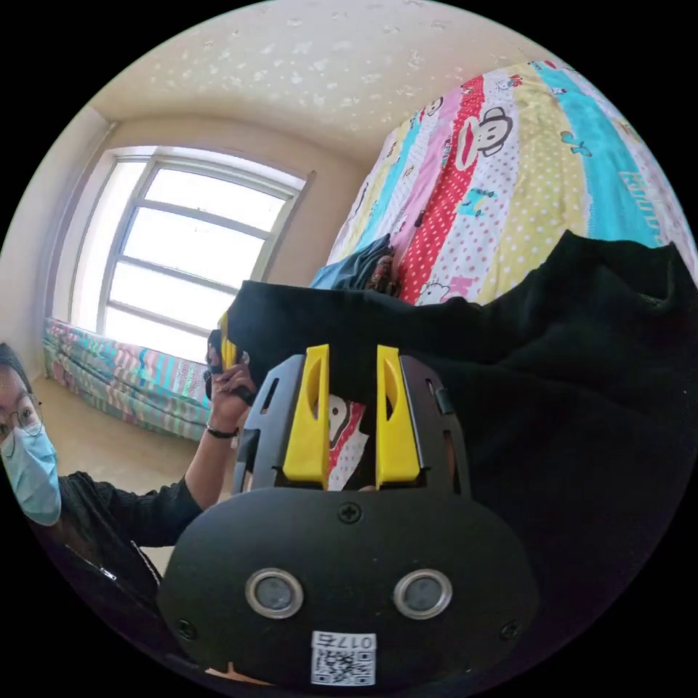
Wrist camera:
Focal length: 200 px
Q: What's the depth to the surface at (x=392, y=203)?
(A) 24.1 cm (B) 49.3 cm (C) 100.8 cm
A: B
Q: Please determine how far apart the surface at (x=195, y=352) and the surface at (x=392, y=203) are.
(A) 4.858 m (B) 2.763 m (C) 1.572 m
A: C
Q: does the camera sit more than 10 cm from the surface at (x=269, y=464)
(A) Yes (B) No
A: B
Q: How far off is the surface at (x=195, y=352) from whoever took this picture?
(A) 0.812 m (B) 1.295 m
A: B
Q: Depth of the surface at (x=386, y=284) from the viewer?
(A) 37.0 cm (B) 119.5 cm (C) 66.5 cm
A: A
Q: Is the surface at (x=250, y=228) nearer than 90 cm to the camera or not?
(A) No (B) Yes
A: A
